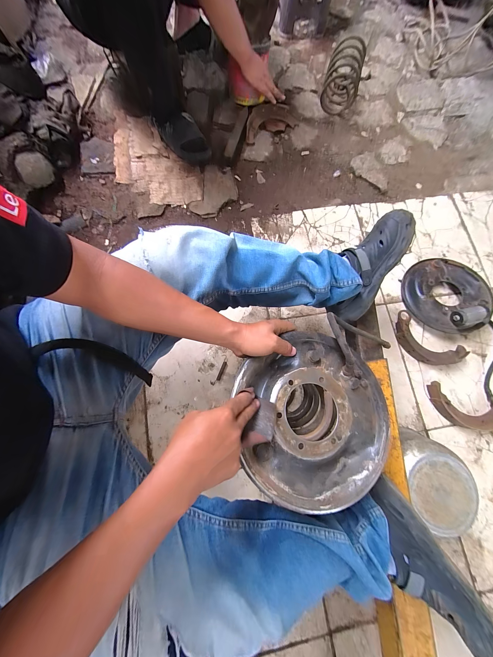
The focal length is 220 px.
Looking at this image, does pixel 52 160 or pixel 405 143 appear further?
pixel 405 143

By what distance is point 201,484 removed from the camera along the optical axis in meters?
0.226

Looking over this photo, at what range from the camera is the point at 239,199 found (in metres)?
0.801

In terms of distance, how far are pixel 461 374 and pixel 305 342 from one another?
0.643 m

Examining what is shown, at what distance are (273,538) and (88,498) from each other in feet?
0.942

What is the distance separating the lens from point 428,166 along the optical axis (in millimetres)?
859

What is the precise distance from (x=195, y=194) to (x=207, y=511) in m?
0.882

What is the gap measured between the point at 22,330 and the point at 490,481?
114.6cm

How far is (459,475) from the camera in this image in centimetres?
50.6

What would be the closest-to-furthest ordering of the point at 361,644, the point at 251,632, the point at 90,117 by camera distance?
the point at 251,632
the point at 361,644
the point at 90,117

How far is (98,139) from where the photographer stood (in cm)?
77.6

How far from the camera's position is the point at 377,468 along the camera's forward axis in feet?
1.122

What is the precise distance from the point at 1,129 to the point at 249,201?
757 mm

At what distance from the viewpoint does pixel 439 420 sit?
25.50 inches

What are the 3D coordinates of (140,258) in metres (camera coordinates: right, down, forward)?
(-0.167, -0.110, 0.344)

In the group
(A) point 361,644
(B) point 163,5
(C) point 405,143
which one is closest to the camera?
(B) point 163,5

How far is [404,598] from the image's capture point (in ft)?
1.397

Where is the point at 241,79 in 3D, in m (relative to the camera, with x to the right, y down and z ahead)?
(-0.020, -0.937, 0.822)

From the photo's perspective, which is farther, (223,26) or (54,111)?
(54,111)

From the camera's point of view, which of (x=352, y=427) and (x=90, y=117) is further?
(x=90, y=117)

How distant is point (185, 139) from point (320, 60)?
720 mm

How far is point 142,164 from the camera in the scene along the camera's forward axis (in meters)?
0.775

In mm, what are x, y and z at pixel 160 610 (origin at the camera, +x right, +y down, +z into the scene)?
(-101, 334, 259)
